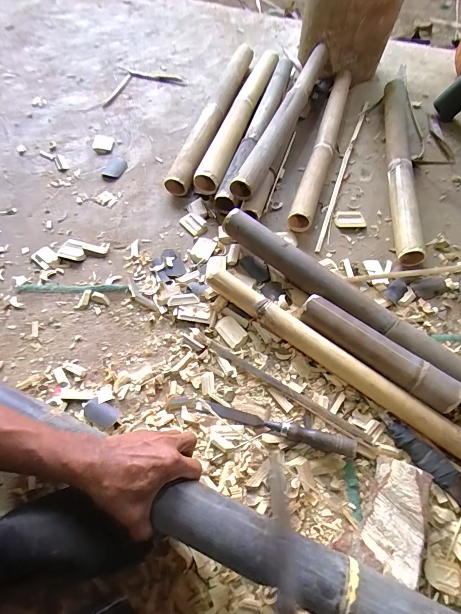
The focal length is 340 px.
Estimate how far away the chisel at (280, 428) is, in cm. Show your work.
Opposite edges: (202, 404), (356, 445)
Actual size ≈ 24.3 cm
Size in the image = √((356 − 202)² + (445 − 404)²) = 159 px
Distance = focal length × actual size / size in the image = 340 × 24.3 / 159 = 52.0 cm
